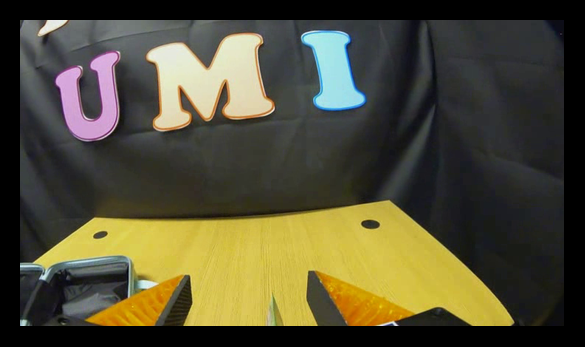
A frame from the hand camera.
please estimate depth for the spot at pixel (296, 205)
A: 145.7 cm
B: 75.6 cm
B
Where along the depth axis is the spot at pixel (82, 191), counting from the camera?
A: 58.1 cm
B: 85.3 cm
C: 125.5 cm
A
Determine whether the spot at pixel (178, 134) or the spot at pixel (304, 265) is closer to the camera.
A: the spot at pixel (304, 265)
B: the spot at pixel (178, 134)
A
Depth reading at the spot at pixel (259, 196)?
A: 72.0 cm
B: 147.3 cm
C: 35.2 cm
A
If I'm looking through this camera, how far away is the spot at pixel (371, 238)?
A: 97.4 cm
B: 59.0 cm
B
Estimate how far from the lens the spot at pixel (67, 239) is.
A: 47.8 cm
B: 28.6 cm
A
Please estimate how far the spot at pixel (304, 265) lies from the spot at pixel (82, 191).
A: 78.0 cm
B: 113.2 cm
A
